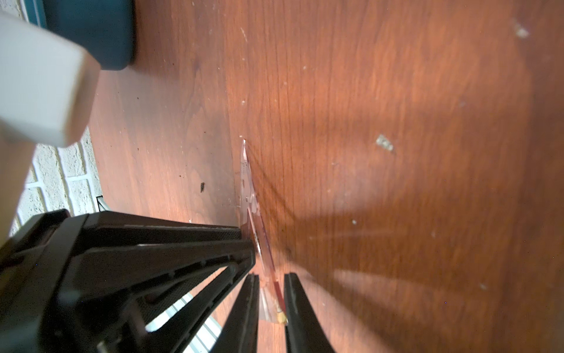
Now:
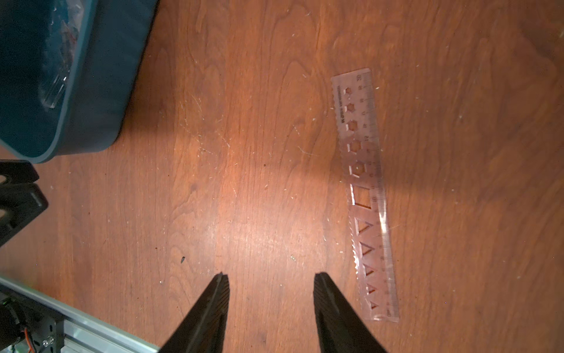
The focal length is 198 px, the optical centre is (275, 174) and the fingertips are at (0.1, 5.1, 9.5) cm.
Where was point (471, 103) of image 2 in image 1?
out of view
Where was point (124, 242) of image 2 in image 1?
[160, 174]
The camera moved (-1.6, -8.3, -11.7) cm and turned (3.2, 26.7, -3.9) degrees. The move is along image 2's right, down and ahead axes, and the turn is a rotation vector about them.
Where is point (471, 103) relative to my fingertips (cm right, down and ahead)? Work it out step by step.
In image 1: out of view, so can't triangulate
Estimated depth ~ 15.1 cm
Right of the camera ~ 15.0 cm
Down from the camera ~ -5.0 cm
From the fingertips = (right, down, depth) - fingertips = (15.0, -5.0, 15.1) - (0.1, 5.1, 9.5) = (14.9, -10.1, 5.6) cm
Between the fingers? no
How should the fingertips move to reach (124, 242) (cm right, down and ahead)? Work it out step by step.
In image 1: (160, 174)
Lens distortion: small
Without the rotation = (160, 174) rotated by (-3.2, -26.7, 3.9) degrees = (-28, 172)
Disparity in x = -28 - 124 = -152 px
Pixels from centre = -28 - 275 = -303 px
Depth = (focal length * move right - pixels from centre * move ahead) / disparity = (198 * (-1.6) - (-303) * (-11.7)) / (-152) = (-316.8 - 3545.1) / (-152) = -3861.9 / (-152) = 25.4 cm
Right of the camera ~ -19.3 cm
Down from the camera ~ 8.2 cm
From the fingertips = (right, down, depth) - fingertips = (-19.3, 8.2, 25.4) - (0.1, 5.1, 9.5) = (-19.4, 3.1, 15.9) cm
Between the fingers? no
